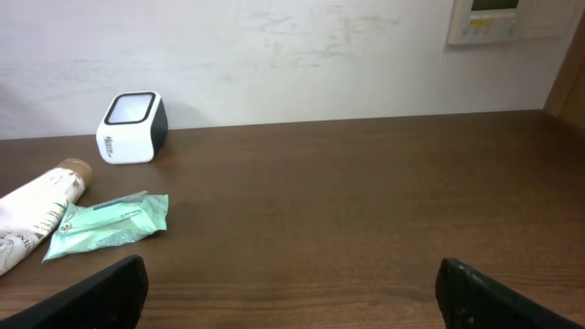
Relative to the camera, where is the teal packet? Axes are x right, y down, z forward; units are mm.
(-198, 68, 326)
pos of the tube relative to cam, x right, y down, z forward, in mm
(-302, 51, 346)
